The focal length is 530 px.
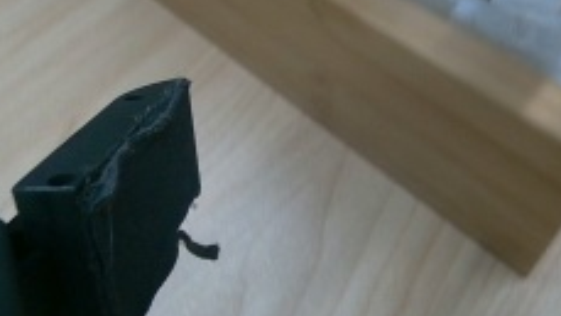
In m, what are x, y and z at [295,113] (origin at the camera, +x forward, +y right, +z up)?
(0.213, 0.006, 0.018)

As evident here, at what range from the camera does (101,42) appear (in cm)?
25.1

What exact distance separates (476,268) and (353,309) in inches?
1.66

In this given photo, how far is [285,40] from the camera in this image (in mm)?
179

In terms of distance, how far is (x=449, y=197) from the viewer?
16.5cm

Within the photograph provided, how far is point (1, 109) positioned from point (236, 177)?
109mm

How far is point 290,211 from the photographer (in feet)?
0.629

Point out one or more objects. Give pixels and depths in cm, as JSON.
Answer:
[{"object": "box", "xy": [380, 60], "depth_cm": 14.2}]

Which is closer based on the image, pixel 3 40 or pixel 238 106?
pixel 238 106

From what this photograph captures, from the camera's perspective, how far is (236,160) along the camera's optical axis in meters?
0.206

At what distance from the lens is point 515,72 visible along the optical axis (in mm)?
117

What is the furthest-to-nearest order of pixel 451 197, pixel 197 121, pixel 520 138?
pixel 197 121 > pixel 451 197 > pixel 520 138

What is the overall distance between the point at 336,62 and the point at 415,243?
67mm

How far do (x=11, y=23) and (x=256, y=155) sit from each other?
147 millimetres

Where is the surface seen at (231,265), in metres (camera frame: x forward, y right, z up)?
(0.185, -0.016, -0.036)

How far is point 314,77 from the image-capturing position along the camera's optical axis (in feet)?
0.599

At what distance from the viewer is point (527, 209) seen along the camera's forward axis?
0.445ft

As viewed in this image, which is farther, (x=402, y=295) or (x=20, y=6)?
(x=20, y=6)
